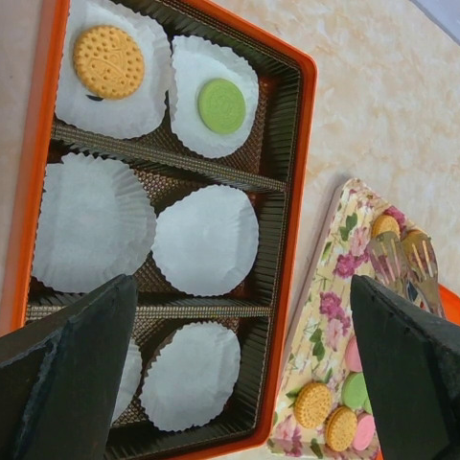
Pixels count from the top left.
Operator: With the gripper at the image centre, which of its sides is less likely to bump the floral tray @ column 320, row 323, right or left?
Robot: Left.
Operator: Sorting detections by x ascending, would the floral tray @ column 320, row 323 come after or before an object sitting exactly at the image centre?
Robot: After.
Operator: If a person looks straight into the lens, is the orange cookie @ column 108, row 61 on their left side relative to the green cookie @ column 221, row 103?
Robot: No.
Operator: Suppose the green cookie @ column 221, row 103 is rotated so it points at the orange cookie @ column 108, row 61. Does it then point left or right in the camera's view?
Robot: Left.
